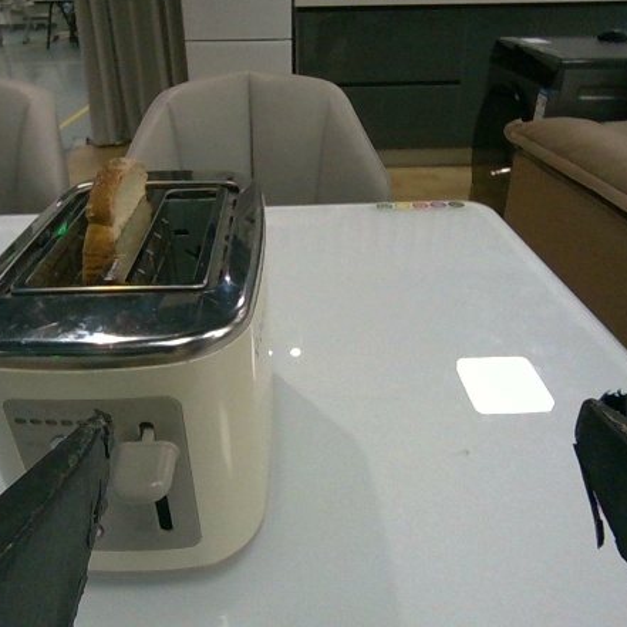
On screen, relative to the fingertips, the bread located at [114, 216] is higher.
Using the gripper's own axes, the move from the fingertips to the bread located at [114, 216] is 10cm left, 6cm down and 24cm forward.
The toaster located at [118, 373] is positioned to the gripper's left.
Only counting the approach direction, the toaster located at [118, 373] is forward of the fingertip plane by 12cm.
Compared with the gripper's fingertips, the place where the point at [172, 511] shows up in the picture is lower.
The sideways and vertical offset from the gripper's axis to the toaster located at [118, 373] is 8cm left and 8cm down.
